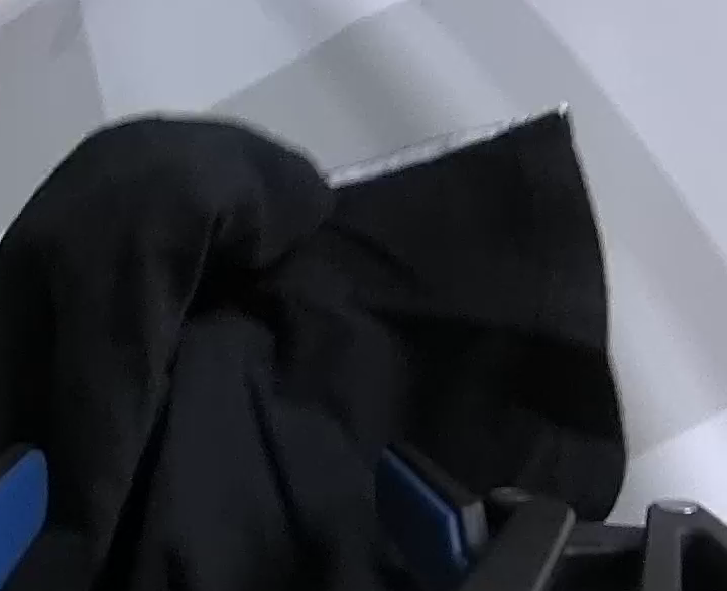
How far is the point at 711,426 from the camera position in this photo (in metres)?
0.182

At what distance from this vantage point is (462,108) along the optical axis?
24.7cm

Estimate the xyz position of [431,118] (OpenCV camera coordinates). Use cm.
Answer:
(2.4, -5.9, 24.9)

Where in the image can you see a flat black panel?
[518,235]

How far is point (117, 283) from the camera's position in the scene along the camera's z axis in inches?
6.33

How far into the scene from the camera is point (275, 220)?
184 mm

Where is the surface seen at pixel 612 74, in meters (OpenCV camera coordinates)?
(0.086, -0.072, 0.235)

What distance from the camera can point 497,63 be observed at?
251 mm

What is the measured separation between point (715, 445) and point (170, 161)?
155 millimetres

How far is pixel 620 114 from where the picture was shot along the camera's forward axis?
0.228m

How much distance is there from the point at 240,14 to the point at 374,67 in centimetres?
7.5

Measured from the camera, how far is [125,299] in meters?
0.160

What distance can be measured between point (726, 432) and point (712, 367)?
1.8 cm

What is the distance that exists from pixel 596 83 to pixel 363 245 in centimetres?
10.6

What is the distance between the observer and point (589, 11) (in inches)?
9.80
